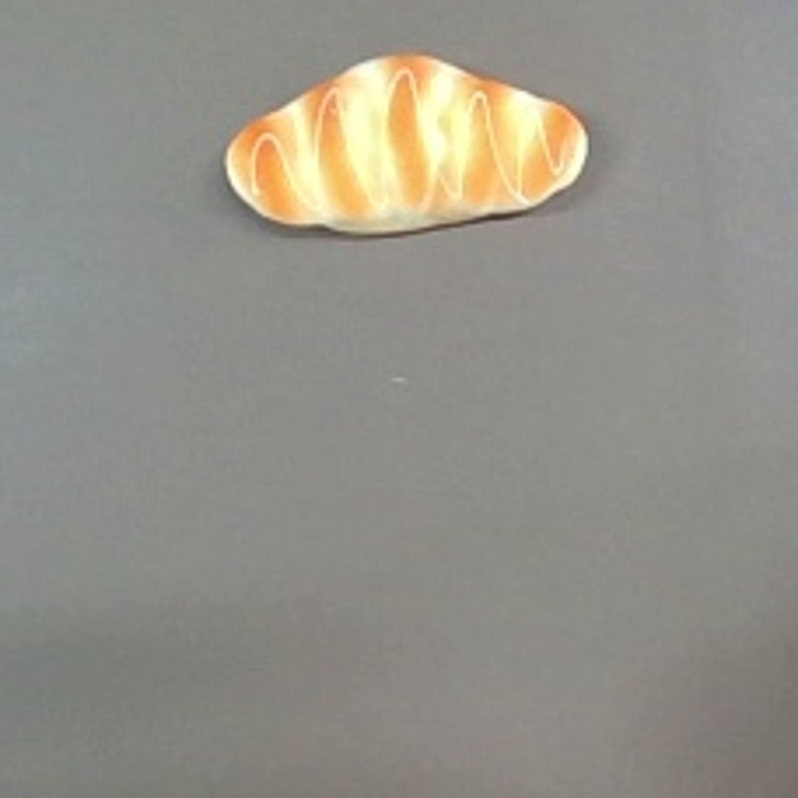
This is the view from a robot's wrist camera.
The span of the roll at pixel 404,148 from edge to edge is 6.1 cm.
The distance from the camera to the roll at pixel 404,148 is 49.1 cm.
